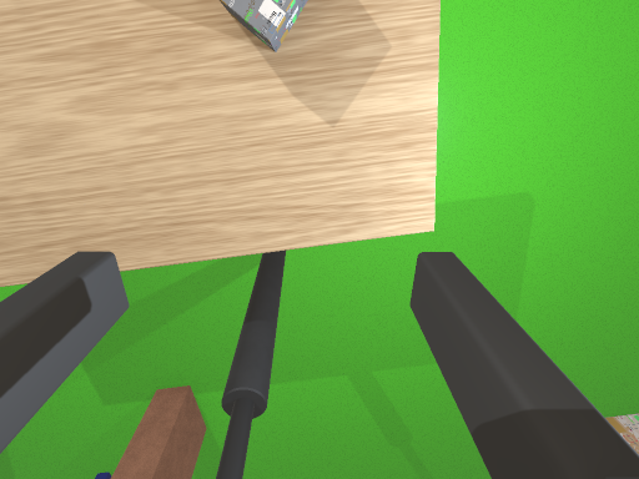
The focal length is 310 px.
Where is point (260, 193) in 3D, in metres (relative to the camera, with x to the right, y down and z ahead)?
(-0.090, -0.069, 0.473)

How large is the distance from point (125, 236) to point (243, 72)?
0.31m

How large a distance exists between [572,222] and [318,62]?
149.5 cm

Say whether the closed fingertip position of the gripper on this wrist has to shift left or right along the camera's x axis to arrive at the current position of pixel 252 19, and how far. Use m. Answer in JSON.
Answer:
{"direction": "left", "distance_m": 0.052}

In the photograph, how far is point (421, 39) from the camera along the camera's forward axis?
40.4 centimetres

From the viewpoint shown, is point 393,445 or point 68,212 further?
point 393,445

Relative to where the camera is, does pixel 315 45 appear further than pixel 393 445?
No

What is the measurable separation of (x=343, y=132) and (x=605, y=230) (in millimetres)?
1586

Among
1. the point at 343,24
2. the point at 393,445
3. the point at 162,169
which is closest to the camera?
the point at 343,24

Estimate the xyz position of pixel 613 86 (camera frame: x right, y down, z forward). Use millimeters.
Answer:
(1102, -573, 1173)

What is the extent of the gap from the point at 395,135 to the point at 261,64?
8.03 inches

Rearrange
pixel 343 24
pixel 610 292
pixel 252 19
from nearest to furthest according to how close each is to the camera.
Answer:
pixel 252 19 < pixel 343 24 < pixel 610 292

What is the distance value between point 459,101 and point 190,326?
151.7 centimetres

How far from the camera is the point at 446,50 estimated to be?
3.613 feet

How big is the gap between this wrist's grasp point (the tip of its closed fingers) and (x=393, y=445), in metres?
2.26

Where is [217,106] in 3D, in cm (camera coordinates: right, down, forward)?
(-13.8, -18.0, 42.4)

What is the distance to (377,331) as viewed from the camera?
1.57 metres

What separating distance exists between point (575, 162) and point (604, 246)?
463 mm

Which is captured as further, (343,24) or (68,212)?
(68,212)

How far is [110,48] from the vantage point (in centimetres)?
39.2

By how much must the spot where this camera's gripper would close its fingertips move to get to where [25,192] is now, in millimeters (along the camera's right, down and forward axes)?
(-412, -82, 349)

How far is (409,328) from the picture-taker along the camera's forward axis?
1.58m

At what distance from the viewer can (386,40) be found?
0.40 m

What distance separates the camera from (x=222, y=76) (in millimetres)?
410

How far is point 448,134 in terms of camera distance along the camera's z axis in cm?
121.3

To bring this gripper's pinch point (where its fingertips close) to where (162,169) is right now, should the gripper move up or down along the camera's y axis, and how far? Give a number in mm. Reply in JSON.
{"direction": "up", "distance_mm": 116}

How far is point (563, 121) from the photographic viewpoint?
3.985 ft
